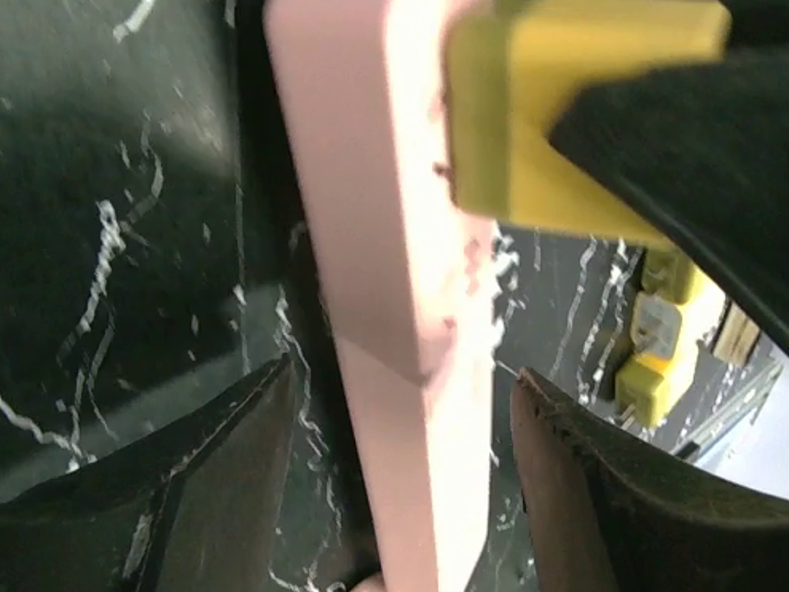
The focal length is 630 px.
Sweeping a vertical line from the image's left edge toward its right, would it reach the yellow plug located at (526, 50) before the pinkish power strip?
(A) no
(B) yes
(A)
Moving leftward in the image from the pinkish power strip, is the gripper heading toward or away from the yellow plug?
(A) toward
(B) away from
(B)
